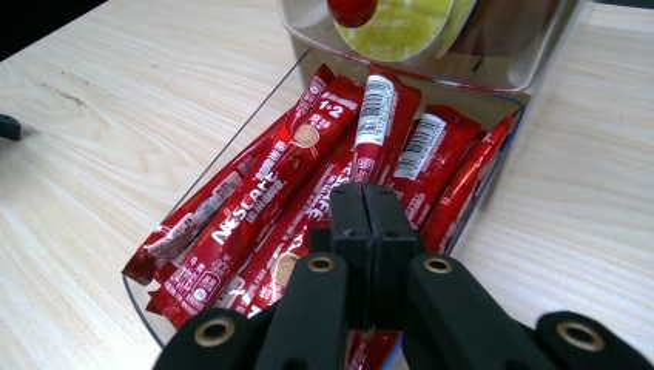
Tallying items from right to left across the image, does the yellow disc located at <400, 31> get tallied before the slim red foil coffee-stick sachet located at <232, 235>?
Yes.
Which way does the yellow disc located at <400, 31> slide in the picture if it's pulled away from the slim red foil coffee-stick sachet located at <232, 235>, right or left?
Right.
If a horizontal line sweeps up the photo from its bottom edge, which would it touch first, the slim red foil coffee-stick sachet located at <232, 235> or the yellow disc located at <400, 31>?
The slim red foil coffee-stick sachet.
